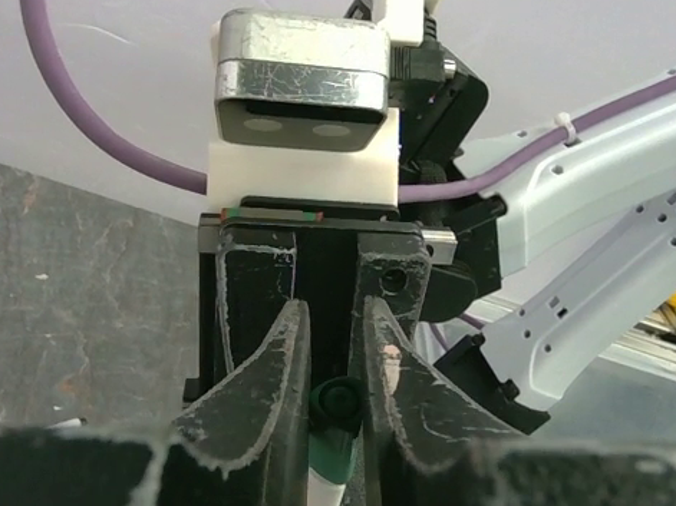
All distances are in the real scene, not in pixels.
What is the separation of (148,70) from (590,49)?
458mm

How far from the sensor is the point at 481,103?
0.267 m

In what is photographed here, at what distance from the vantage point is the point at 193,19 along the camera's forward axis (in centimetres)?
60.9

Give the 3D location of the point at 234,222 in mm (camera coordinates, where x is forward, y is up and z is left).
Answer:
(176, 9, 29)

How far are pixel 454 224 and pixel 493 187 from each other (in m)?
0.034

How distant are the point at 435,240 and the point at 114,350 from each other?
16.14 inches

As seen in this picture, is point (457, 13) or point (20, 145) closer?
point (457, 13)

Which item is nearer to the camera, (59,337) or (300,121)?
(300,121)

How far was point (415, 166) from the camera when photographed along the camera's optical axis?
0.269 m

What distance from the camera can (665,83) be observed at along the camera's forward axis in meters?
0.326

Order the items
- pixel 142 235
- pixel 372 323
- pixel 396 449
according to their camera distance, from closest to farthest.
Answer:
1. pixel 396 449
2. pixel 372 323
3. pixel 142 235

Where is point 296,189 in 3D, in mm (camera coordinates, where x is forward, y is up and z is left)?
(187, 19, 12)

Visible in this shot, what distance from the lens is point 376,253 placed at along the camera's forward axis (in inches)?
6.85

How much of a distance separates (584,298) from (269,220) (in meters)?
0.312

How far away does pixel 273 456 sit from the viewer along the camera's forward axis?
6.6 centimetres

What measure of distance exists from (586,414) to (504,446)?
2.480ft

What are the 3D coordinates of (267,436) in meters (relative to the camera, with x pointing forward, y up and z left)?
(0.071, -0.021, 0.008)

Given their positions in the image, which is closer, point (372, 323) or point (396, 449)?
point (396, 449)

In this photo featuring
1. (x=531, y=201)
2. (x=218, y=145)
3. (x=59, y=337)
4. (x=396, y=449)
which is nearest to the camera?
(x=396, y=449)

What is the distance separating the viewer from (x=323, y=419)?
0.134m

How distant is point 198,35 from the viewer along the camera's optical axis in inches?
24.34

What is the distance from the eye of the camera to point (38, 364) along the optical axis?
49.3cm

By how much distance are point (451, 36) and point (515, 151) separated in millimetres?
345
